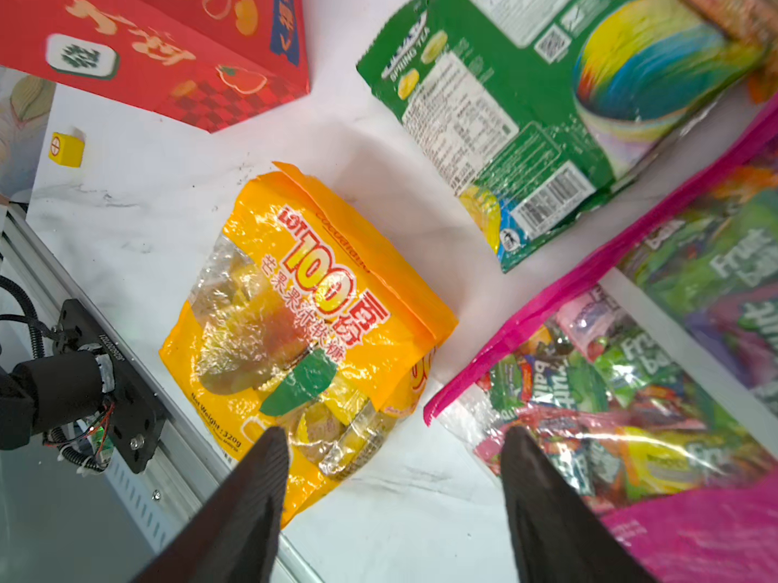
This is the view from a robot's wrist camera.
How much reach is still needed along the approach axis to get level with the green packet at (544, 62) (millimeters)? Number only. 132
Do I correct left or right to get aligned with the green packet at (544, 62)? right
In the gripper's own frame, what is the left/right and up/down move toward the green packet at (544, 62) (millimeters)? right by 71 / up by 82
